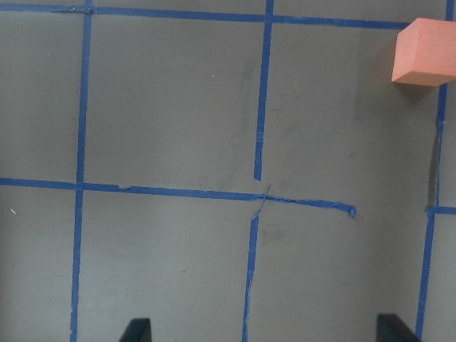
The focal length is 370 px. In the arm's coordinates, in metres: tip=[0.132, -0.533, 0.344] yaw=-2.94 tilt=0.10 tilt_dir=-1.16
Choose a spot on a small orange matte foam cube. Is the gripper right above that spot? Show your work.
Small orange matte foam cube: pixel (429, 51)
Going straight down, the gripper lands at: (250, 232)
Offset right in the image ≈ 0.211 m
Offset up in the image ≈ 0.217 m
Image right, in the arm's axes = (cos(yaw), sin(yaw)) = (cos(-2.94), sin(-2.94)) = (-0.980, -0.200)
Image up, in the arm's axes = (-sin(yaw), cos(yaw)) = (0.200, -0.980)
Move = offset right · image right + offset up · image up = 0.211 · (-0.980, -0.200) + 0.217 · (0.200, -0.980) = (-0.163, -0.255) m
New position = tip + move = (0.132, -0.533) + (-0.163, -0.255) = (-0.031, -0.788) m
Distance to move = √((-0.163)² + (-0.255)²) = 0.303 m
Lined up (within 0.02 m)? 0.303 ≥ 0.02, so no
